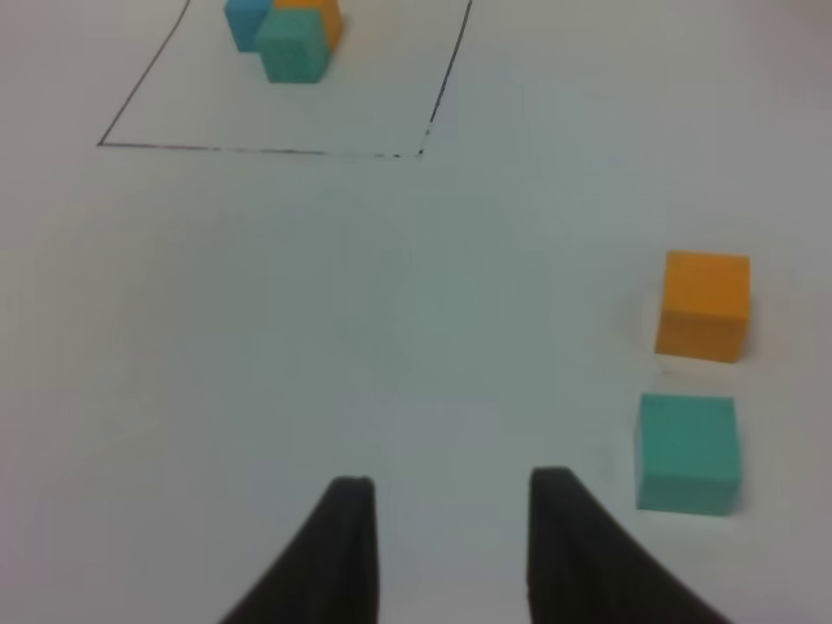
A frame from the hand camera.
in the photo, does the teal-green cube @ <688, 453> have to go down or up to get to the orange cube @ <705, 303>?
up
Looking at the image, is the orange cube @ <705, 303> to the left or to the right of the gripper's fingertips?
right
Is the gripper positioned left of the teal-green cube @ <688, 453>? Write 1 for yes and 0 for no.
1
